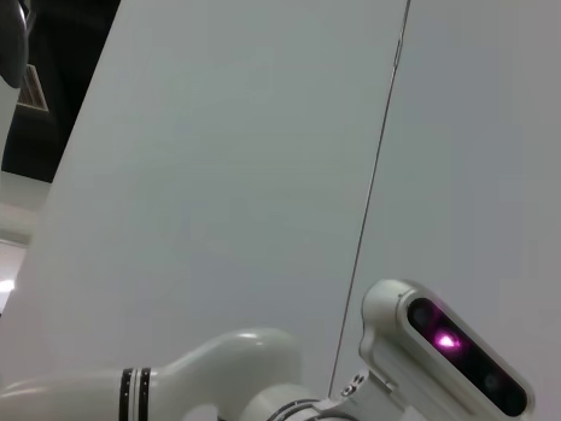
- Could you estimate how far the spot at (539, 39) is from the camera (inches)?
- Close to 38.8 in.
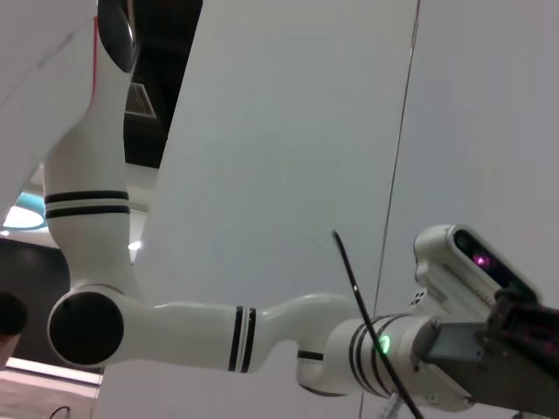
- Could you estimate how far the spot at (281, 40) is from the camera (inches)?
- Close to 35.7 in.
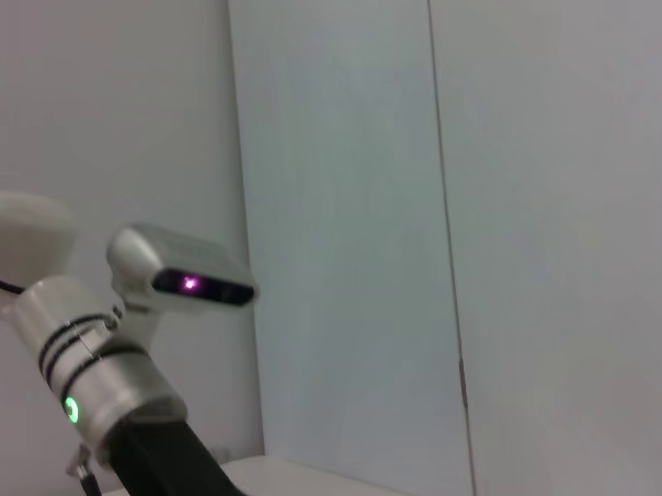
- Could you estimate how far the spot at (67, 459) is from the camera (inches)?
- Close to 33.9 in.
